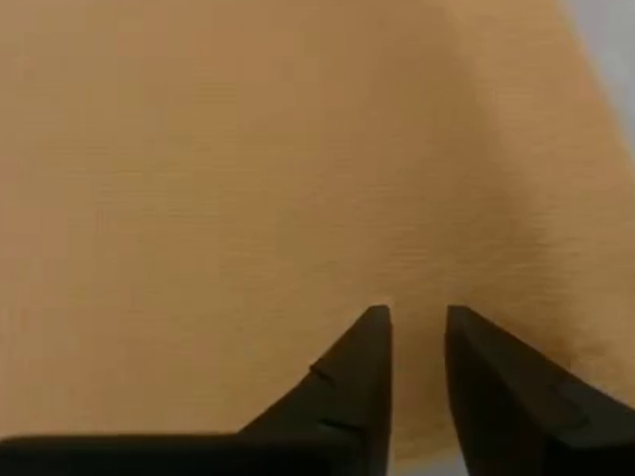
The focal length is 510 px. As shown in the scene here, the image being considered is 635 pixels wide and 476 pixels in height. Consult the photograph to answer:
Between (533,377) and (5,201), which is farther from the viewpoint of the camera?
(5,201)

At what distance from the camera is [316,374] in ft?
0.24

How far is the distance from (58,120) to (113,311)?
51 millimetres

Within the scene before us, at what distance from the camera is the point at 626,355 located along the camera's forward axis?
0.348ft

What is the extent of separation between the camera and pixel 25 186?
13.4 cm

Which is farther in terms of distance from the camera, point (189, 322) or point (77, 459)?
point (189, 322)

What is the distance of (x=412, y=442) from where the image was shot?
0.363 ft

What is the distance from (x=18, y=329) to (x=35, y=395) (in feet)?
0.05

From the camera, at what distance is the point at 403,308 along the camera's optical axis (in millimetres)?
115

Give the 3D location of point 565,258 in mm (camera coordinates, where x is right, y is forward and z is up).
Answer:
(57, 111, -5)

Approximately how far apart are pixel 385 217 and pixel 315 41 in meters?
0.05

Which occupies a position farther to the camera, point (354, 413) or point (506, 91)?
point (506, 91)

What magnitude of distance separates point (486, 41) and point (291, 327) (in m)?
0.08

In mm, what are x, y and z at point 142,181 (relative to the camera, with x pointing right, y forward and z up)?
(-42, 129, 14)

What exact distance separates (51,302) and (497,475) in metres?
0.11

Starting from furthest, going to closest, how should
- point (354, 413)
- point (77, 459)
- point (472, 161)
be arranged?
point (472, 161)
point (354, 413)
point (77, 459)

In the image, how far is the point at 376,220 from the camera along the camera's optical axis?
0.12m

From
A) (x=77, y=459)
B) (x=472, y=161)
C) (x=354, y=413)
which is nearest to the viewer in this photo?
(x=77, y=459)

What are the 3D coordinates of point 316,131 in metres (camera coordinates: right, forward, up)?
(0.000, 0.124, 0.026)

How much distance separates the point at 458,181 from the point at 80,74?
0.10 m

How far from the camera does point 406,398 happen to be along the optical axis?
112 millimetres

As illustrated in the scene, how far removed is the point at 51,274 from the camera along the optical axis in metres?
0.13

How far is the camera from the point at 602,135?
4.47 inches
